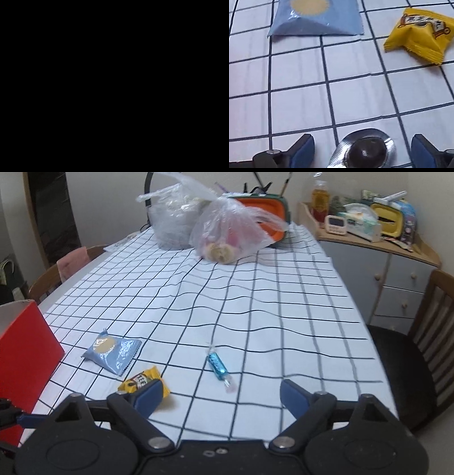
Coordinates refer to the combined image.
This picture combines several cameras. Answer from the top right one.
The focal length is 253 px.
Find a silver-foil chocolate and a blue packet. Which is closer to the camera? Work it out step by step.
Silver-foil chocolate: pixel (362, 159), depth ≈ 15.5 cm
Blue packet: pixel (317, 19), depth ≈ 21.8 cm
Comparison: 15.5 < 21.8
Answer: silver-foil chocolate
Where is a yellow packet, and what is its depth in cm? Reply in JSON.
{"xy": [424, 33], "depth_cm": 19.2}
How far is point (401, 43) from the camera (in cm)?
20.9
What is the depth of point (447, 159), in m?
0.102
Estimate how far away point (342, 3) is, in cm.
24.2
